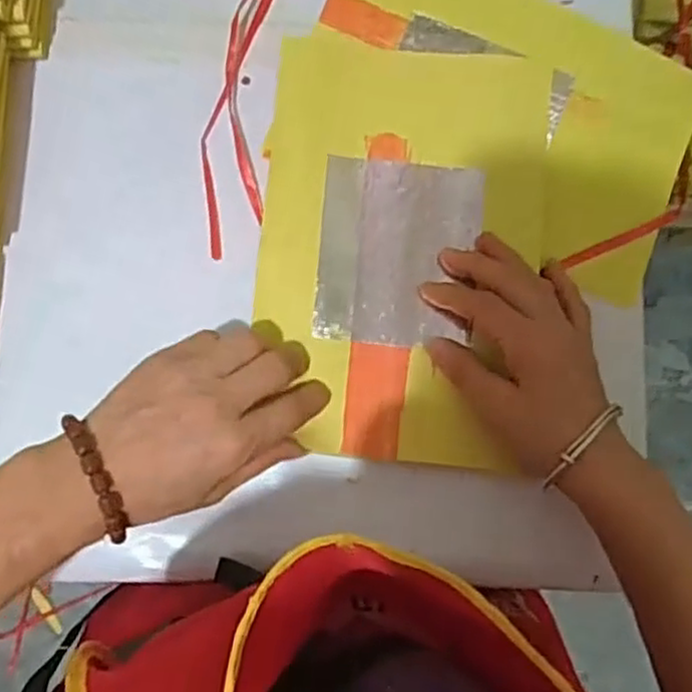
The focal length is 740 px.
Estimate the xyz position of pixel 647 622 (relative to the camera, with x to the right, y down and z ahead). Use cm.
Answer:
(14.0, 12.8, 34.3)

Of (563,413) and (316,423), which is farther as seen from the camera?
(316,423)

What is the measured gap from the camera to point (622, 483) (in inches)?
13.90

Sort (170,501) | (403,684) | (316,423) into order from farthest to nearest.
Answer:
(316,423) > (170,501) > (403,684)

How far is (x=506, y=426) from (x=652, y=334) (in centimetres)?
113.9

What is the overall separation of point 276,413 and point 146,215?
154 mm

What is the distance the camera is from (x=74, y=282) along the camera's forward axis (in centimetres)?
42.4

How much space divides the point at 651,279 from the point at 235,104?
1.149 meters

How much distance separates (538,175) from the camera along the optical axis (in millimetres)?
422

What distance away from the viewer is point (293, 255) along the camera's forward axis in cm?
41.1

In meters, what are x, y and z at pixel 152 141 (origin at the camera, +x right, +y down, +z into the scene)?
(-0.112, -0.119, 0.430)

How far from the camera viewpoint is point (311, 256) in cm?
41.1

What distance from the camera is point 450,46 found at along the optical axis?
0.441m

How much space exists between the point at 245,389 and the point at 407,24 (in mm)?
252

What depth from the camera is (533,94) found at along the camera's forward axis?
16.91 inches

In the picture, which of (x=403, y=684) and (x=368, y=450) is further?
(x=368, y=450)

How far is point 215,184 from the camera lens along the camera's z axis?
428mm

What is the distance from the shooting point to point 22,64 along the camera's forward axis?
0.440 metres

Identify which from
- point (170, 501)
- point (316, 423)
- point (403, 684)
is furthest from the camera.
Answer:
point (316, 423)

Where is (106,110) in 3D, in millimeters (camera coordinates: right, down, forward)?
(-140, -137, 432)

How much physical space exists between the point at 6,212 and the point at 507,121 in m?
0.293

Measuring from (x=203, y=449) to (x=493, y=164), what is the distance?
230 millimetres

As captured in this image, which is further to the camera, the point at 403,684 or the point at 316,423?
the point at 316,423
